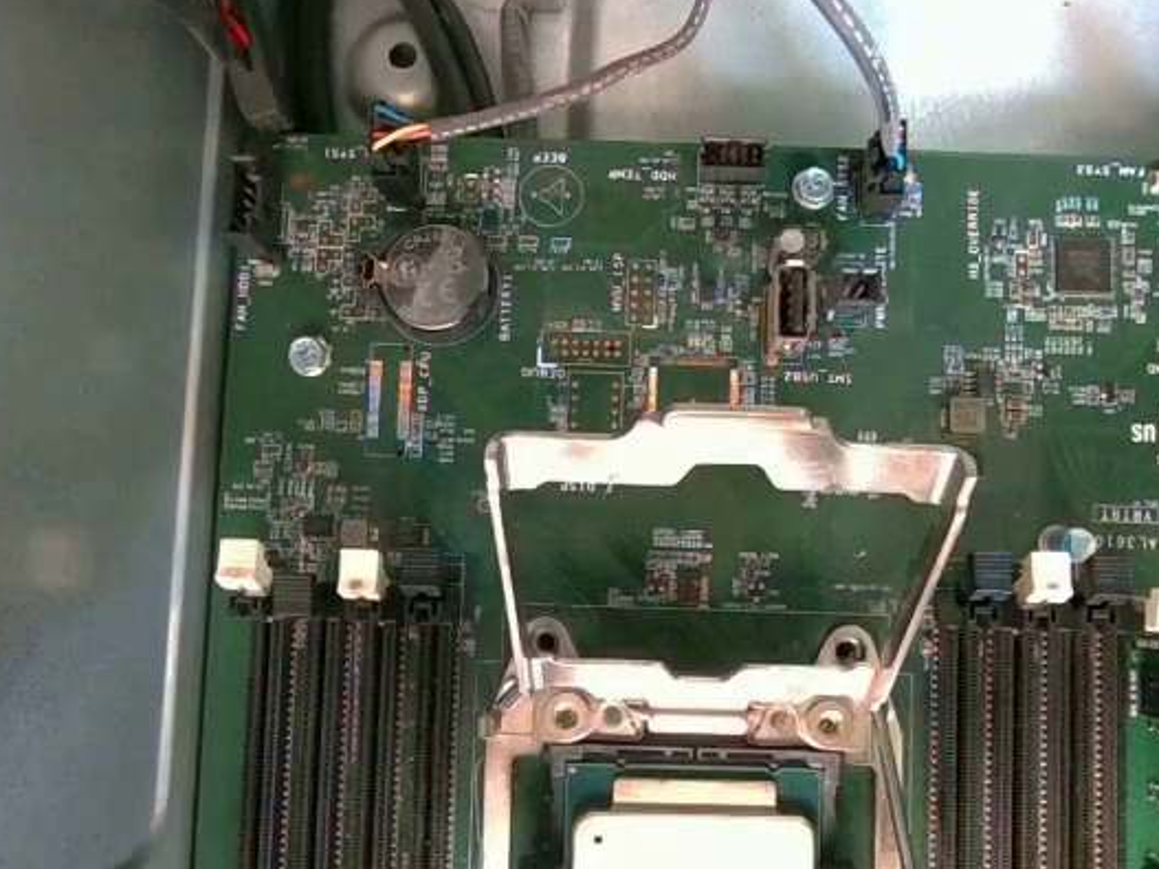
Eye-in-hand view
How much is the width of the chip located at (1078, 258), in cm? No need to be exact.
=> ~1 cm.
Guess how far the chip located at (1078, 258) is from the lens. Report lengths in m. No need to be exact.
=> ~0.16 m.
